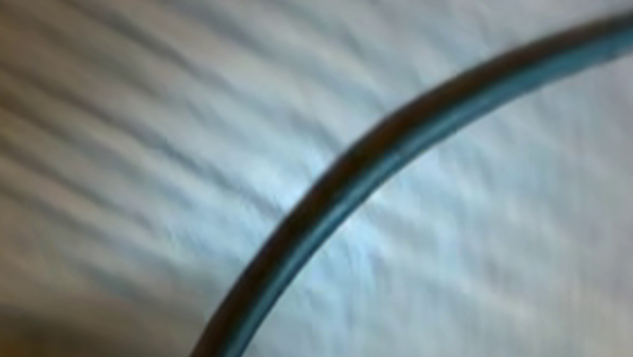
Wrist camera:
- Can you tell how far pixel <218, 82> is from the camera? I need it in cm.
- Somewhere near 9.3 centimeters.
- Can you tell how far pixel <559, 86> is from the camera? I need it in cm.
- Somewhere near 10.8 centimeters.
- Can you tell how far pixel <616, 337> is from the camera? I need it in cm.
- Somewhere near 11.5 centimeters.
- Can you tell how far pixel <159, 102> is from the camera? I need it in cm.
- Somewhere near 9.1 centimeters.
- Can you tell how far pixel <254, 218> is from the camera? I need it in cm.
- Somewhere near 9.6 centimeters.
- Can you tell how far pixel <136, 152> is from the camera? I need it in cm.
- Somewhere near 9.0 centimeters.
